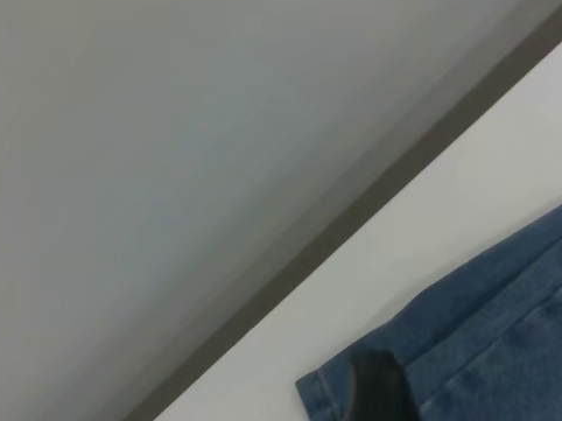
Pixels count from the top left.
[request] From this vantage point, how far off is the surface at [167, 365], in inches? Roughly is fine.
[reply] Around 20 in.
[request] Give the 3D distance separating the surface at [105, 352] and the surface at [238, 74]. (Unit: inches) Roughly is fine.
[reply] Around 9 in.
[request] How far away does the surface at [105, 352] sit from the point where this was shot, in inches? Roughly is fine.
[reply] Around 20 in.
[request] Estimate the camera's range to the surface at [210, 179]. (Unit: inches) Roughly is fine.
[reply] Around 19 in.
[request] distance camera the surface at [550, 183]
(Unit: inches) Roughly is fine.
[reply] Around 16 in.
